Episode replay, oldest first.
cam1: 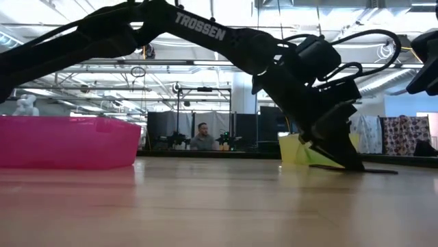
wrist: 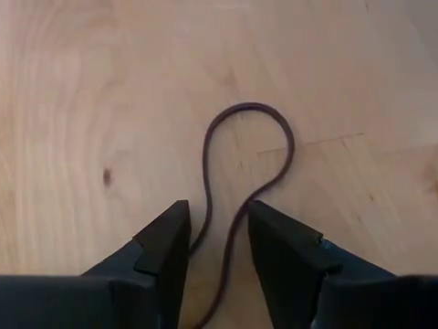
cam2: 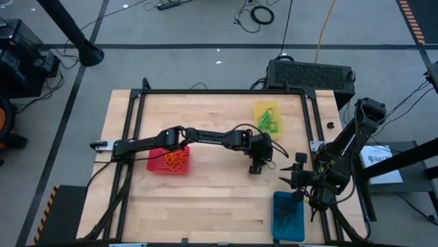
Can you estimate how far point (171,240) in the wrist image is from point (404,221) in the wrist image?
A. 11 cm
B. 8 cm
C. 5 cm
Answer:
B
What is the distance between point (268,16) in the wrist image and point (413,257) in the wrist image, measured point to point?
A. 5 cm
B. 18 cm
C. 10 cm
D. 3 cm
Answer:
C
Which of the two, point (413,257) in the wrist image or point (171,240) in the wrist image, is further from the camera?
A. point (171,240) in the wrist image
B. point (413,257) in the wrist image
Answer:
B
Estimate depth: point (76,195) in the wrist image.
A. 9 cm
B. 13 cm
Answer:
A
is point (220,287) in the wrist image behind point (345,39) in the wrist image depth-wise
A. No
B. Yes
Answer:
A
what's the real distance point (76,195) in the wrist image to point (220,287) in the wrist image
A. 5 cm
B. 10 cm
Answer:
A
